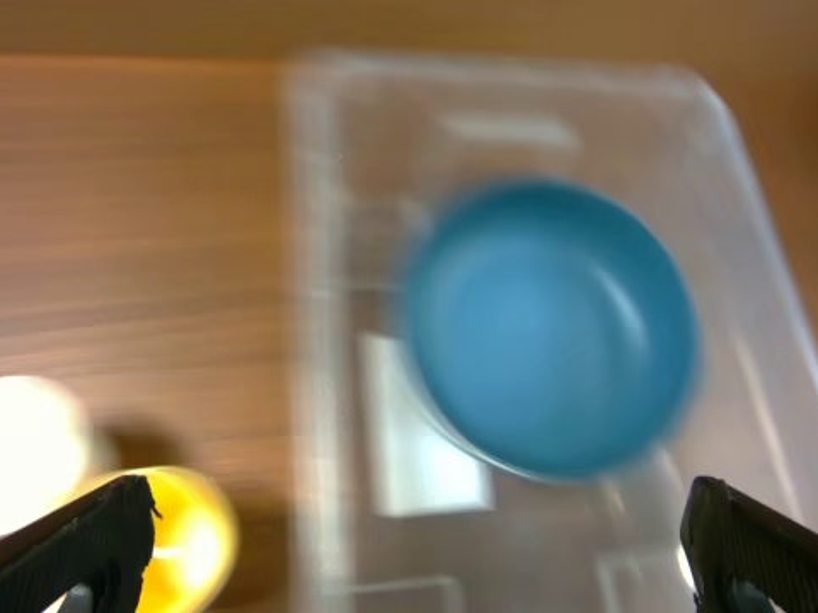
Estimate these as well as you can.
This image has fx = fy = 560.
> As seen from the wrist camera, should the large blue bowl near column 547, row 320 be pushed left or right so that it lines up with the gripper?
left
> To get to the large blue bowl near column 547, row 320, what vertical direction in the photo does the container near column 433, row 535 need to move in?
up
